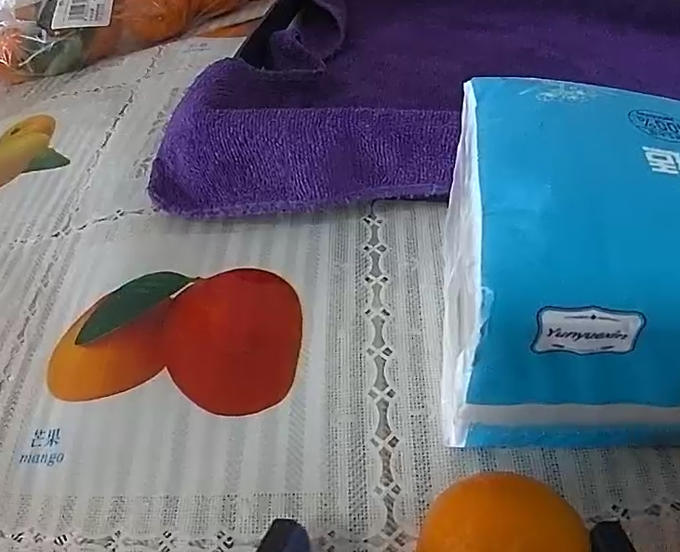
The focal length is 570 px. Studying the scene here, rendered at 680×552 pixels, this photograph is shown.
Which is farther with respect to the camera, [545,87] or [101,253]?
[101,253]

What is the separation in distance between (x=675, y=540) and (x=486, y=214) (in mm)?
90

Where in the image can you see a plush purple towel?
(449,102)

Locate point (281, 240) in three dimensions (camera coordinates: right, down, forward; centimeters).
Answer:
(-2.0, -1.2, 19.0)

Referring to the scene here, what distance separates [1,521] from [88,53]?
0.29 metres

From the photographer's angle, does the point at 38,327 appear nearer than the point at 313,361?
No

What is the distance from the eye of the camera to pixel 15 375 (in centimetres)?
16.3

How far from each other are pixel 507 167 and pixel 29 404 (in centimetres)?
14.8

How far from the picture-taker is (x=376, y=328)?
0.16 m

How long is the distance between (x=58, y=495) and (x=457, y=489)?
10.6 cm

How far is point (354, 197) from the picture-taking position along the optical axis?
0.604 ft

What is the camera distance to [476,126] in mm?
126

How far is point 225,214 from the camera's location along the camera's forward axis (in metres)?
0.19

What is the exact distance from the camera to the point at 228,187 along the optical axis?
19.0 cm

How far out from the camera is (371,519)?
12.3 cm

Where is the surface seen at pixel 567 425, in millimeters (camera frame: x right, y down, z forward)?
(50, 32, 116)

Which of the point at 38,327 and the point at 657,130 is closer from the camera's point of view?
the point at 657,130

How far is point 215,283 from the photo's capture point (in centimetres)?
17.9
